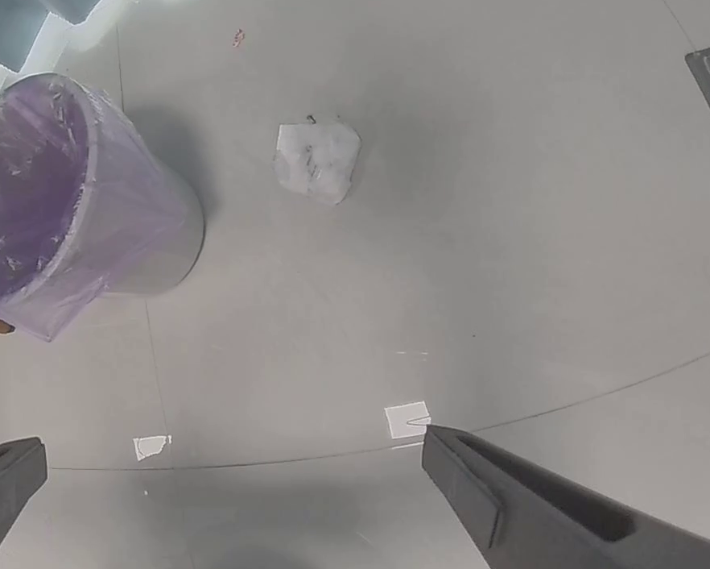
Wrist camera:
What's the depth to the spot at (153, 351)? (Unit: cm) 50.3
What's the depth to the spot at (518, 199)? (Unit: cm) 46.2
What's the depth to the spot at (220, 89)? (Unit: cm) 52.4
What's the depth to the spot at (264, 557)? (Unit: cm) 45.8
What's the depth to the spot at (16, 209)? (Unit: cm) 34.1
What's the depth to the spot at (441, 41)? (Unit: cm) 48.7
